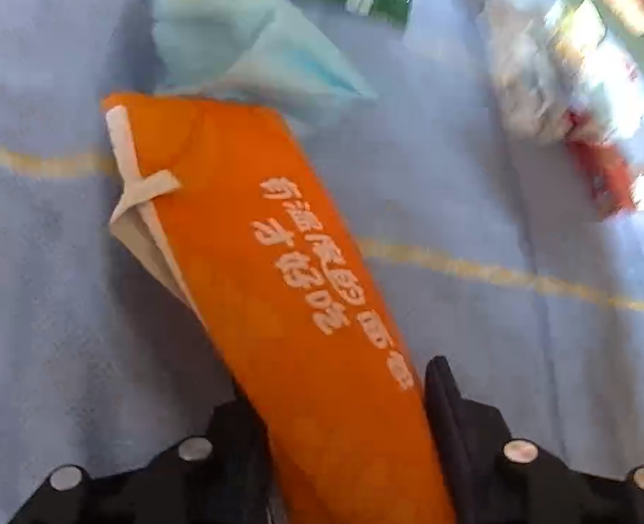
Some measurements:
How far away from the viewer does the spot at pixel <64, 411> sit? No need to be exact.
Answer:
I'd estimate 11 cm.
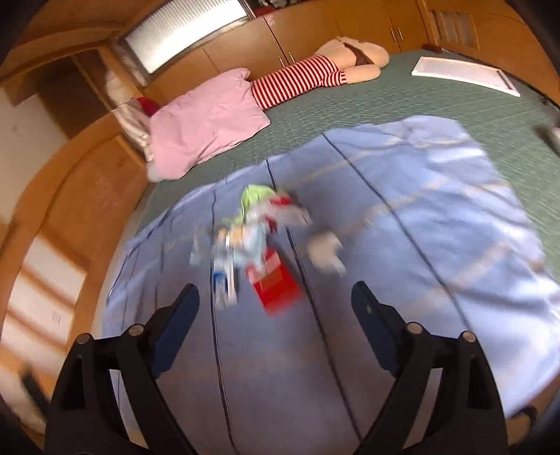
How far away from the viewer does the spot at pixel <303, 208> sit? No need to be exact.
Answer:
I'd estimate 40 cm.
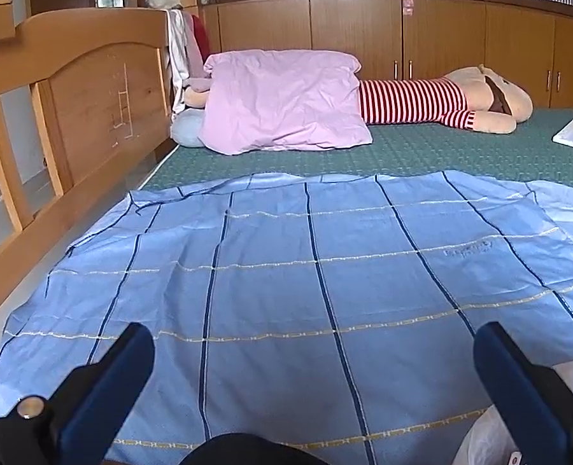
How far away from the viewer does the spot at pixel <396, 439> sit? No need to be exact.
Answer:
I'd estimate 34 cm.
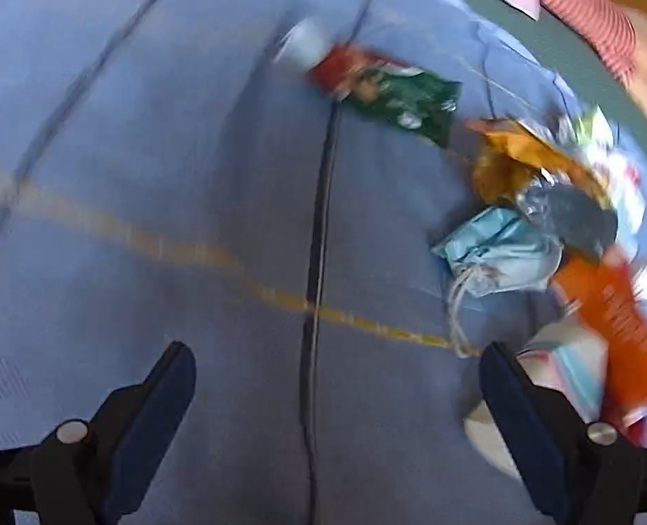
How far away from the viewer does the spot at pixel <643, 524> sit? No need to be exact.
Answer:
I'd estimate 24 cm.
